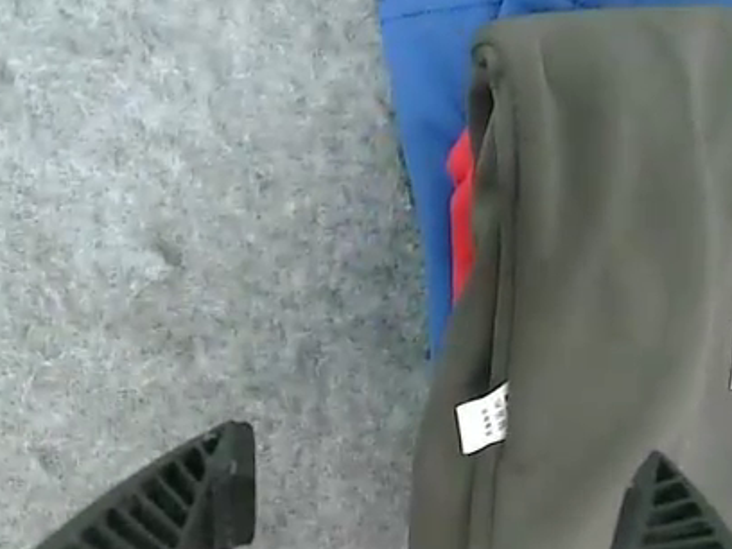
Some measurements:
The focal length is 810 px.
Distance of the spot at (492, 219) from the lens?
0.190 meters
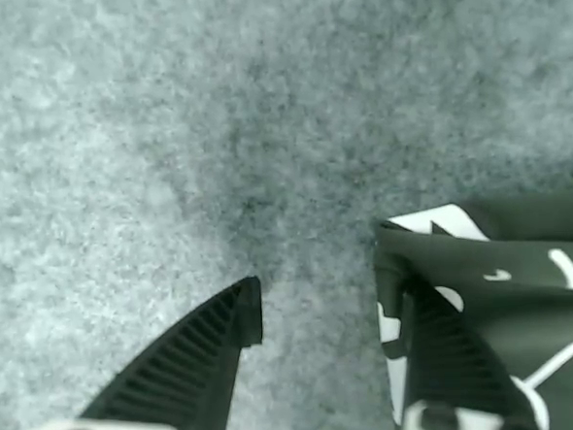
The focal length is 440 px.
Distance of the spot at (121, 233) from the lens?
0.120 meters
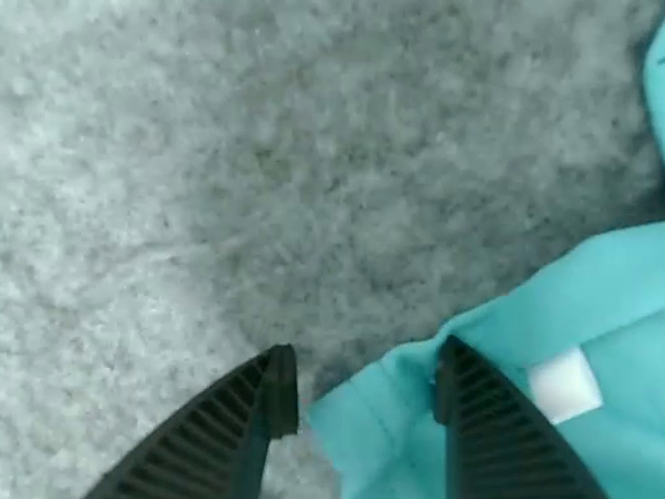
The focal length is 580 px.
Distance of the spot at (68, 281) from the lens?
0.116 meters
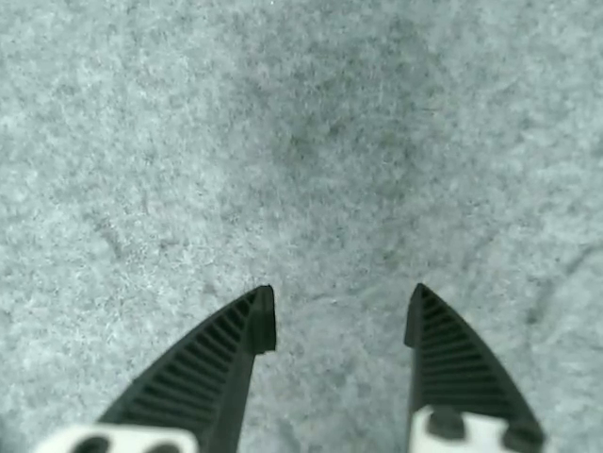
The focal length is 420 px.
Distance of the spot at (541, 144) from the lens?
0.162 meters
